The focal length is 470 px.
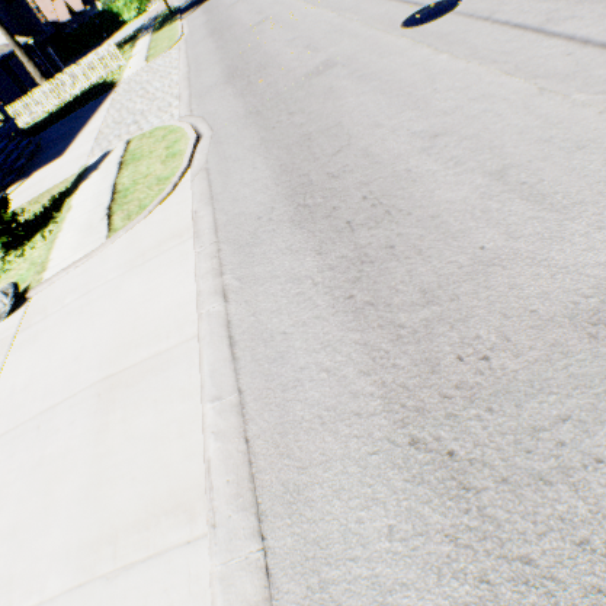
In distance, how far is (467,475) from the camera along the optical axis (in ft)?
10.0

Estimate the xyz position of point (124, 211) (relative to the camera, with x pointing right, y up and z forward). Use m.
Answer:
(-3.37, 1.73, 8.32)

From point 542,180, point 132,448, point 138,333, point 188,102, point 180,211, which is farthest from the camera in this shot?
point 188,102

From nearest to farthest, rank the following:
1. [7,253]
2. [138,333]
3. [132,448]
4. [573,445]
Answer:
[573,445], [132,448], [138,333], [7,253]

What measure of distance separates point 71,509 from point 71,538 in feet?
0.90

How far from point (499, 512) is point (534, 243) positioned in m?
2.22

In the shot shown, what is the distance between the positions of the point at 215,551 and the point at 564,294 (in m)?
3.10

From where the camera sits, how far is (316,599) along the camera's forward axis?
2.90 m

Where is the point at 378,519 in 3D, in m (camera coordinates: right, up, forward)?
(0.45, -1.33, 3.07)

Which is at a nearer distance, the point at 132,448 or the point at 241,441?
the point at 241,441

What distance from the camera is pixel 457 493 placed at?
9.86 feet

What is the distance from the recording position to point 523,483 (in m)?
2.91

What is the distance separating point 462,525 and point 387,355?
1.34m

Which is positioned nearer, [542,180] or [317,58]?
[542,180]

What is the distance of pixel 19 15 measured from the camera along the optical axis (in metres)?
37.8

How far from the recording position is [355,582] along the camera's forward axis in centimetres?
289

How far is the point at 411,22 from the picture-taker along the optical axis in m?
8.97

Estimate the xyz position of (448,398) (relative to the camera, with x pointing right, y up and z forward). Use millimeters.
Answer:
(993, -655, 3435)

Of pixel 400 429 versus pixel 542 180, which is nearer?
pixel 400 429

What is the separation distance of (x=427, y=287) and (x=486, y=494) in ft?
5.85

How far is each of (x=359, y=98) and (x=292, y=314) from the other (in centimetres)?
465

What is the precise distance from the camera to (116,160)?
10.9 m

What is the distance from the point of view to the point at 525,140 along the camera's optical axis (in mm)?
5042
